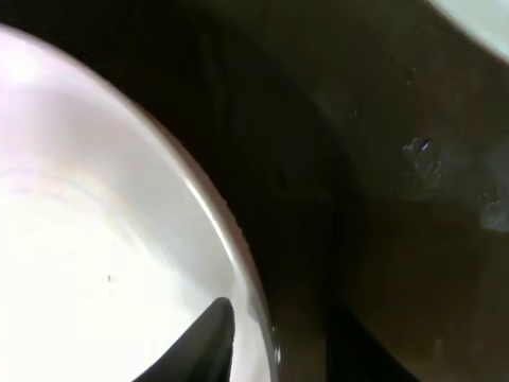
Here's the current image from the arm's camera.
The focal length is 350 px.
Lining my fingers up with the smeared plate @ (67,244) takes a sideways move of 8 centimeters left.
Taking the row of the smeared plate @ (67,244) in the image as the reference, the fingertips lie below it.
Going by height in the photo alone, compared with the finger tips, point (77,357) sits lower.
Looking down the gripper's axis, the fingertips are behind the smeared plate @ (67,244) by 3 centimeters.
